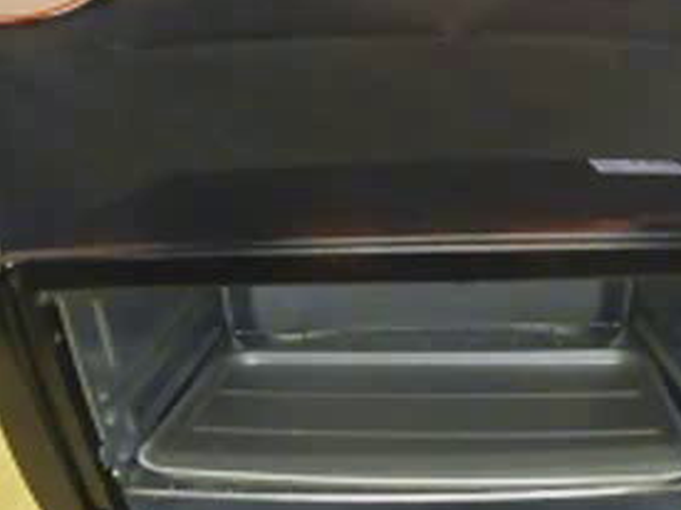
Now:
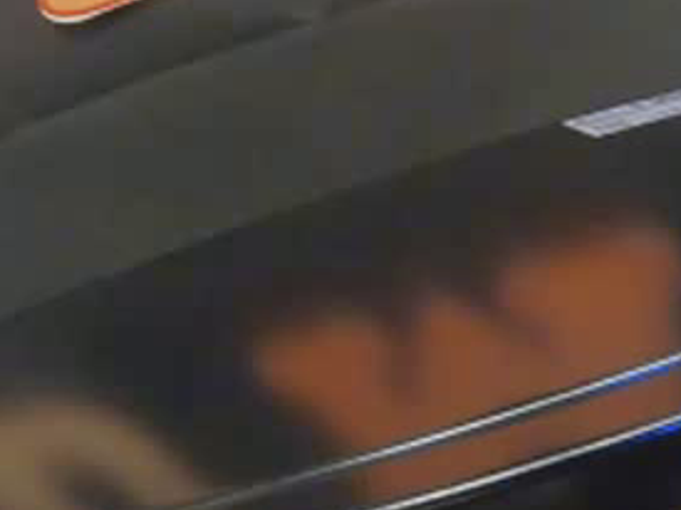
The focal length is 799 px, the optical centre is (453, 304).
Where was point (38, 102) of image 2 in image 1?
[219, 28]
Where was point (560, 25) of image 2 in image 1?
[635, 94]
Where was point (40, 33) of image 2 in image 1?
out of view
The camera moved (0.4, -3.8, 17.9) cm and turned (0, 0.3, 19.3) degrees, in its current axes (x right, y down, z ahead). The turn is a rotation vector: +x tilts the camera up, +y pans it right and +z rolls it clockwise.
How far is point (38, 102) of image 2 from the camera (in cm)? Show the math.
Match in image 1: (219, 28)
Lens distortion: too large to triangulate
Depth by eye ≈ 58.0 cm
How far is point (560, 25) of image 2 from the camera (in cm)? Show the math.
Match in image 1: (635, 94)
Lens distortion: too large to triangulate
Depth by eye ≈ 59.4 cm
